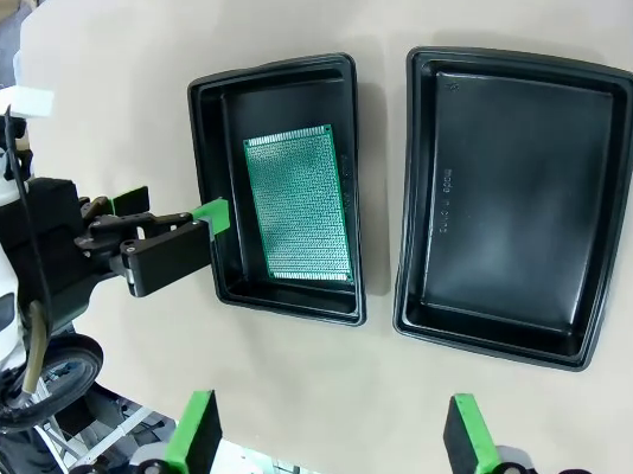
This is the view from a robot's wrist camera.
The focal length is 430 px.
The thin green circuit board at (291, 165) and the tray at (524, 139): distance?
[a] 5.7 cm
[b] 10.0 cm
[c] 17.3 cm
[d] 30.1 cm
c
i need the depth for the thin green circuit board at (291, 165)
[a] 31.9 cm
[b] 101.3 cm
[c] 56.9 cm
a
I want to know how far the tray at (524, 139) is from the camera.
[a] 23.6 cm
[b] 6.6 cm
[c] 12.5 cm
a
